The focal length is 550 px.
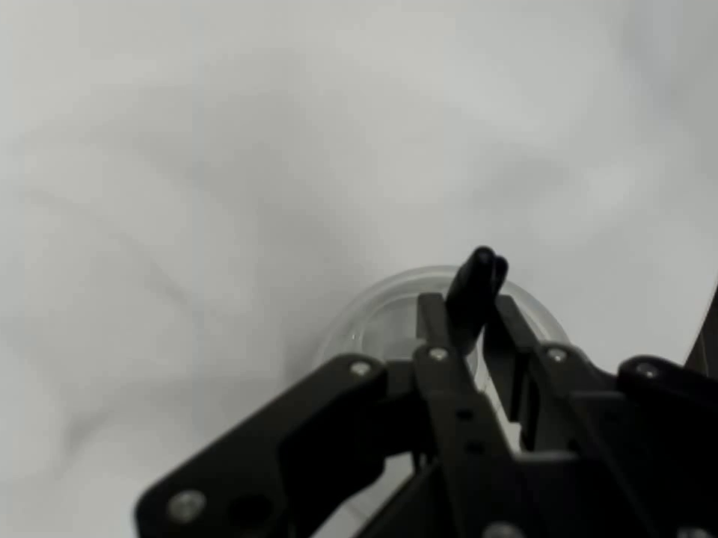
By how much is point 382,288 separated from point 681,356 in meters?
0.168

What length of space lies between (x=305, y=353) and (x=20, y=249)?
0.521 feet

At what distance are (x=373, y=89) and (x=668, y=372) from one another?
0.714 feet

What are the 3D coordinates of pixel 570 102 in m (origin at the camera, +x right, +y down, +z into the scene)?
(0.113, -0.089, 0.293)

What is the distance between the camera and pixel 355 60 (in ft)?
0.954

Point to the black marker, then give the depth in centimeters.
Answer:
(473,289), 15.6 centimeters

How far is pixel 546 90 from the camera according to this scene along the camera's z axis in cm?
29.3

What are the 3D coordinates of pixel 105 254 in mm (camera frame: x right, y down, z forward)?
(-133, -8, 290)

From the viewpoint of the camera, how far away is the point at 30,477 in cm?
29.0

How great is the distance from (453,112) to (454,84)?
0.049 ft

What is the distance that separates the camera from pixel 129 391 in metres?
0.290

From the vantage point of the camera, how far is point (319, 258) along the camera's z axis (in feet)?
0.957

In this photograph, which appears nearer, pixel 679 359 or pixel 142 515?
pixel 142 515

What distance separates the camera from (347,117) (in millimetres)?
291

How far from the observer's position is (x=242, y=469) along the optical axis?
0.090 metres

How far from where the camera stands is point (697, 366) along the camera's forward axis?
3.387 ft
